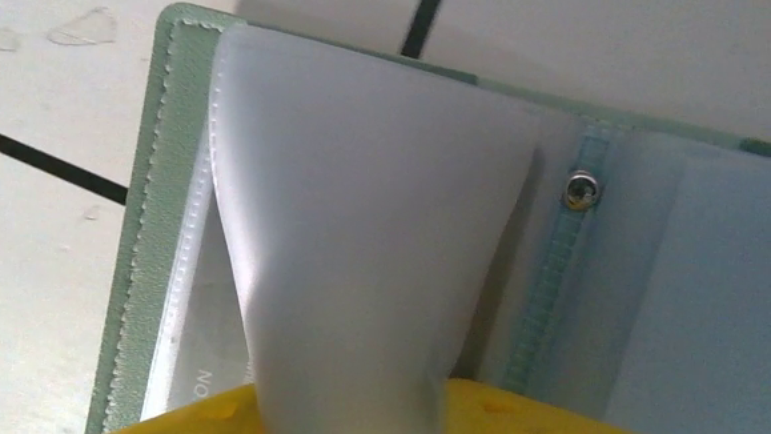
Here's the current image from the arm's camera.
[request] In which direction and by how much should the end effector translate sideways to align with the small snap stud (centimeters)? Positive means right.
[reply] 3.8
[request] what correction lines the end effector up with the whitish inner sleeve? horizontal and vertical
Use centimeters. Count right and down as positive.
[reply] (0.0, -2.6)
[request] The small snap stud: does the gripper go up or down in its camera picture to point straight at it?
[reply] up
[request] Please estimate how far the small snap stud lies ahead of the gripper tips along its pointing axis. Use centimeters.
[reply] 1.4
